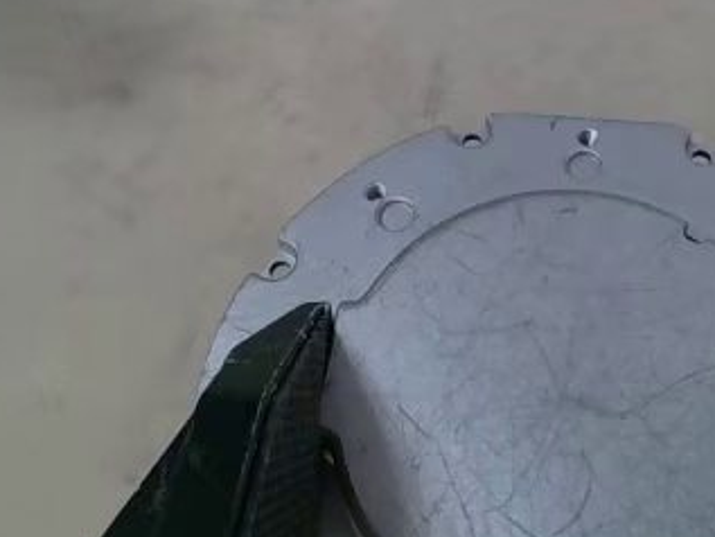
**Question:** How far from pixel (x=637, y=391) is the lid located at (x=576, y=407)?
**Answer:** About 7mm

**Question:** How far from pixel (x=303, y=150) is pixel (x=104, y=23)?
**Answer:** About 71mm

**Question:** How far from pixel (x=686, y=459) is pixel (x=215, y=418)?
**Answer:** About 48mm

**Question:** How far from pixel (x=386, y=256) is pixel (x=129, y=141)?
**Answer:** About 105mm

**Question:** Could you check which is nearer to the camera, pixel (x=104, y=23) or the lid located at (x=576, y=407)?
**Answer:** The lid located at (x=576, y=407)

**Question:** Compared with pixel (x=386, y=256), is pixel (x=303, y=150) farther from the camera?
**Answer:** Yes

